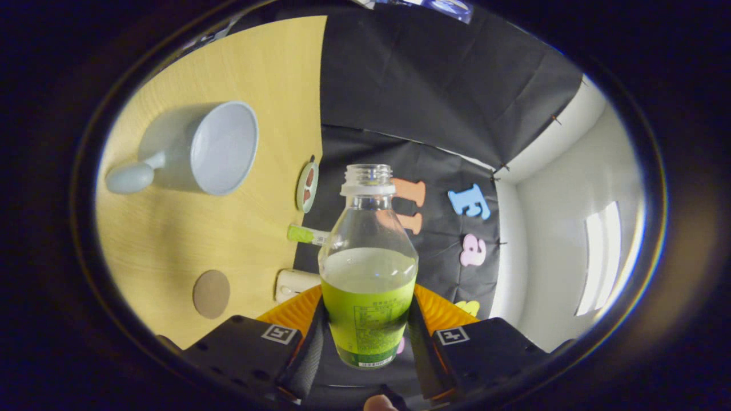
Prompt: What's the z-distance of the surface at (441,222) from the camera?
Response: 103.3 centimetres.

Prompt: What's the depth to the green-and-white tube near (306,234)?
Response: I'd say 58.5 centimetres.

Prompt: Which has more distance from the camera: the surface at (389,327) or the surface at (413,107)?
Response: It would be the surface at (413,107).

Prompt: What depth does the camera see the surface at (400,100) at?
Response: 86.2 centimetres.

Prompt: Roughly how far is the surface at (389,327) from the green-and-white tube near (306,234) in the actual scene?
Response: Roughly 53.7 centimetres in a straight line.

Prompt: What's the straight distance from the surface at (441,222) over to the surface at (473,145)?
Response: Close to 71.9 centimetres.

